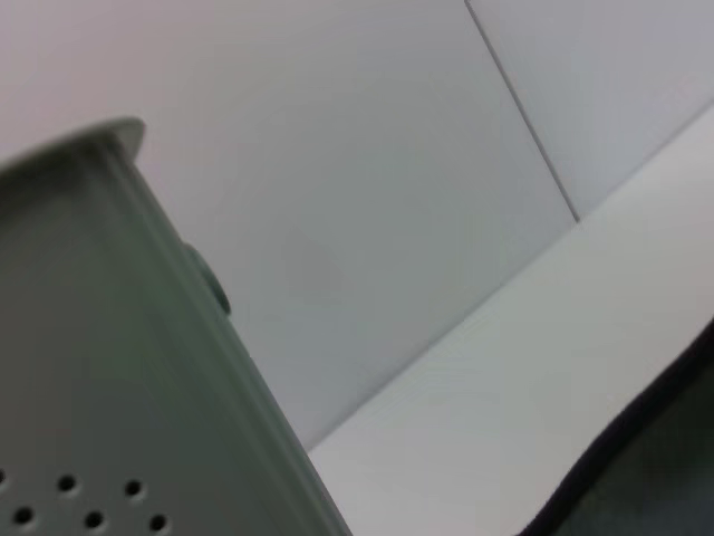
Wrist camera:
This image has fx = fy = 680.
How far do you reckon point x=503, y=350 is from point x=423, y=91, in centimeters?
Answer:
19.1 cm.
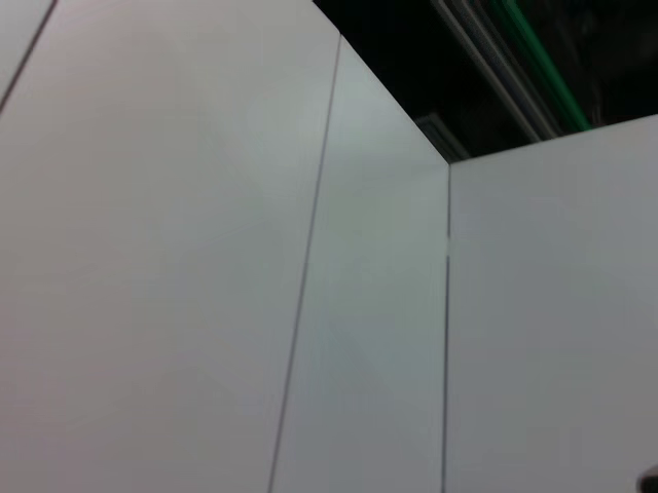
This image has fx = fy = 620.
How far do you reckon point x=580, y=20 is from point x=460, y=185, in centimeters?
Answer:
178.9 cm.
